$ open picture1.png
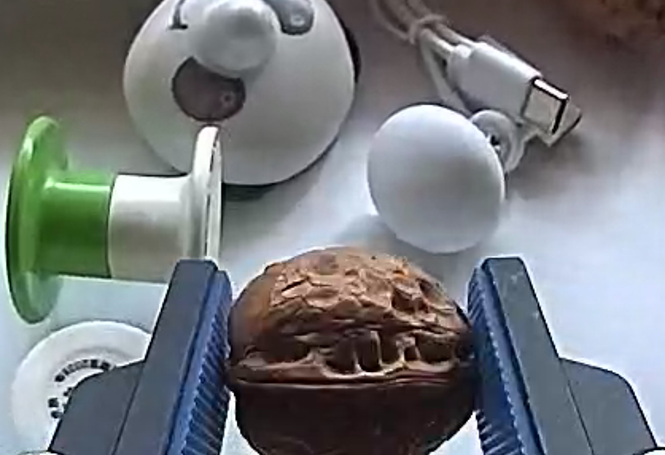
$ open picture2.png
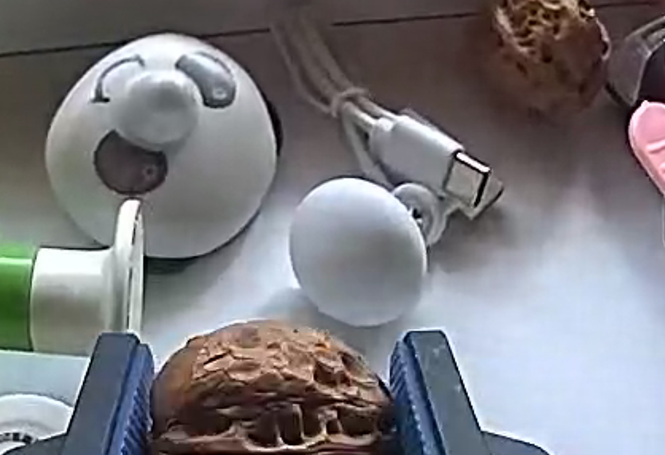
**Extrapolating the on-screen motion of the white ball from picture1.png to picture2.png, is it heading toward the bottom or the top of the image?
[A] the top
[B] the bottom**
B

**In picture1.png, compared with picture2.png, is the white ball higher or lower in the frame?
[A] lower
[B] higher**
B

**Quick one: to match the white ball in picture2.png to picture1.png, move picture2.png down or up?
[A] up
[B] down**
A

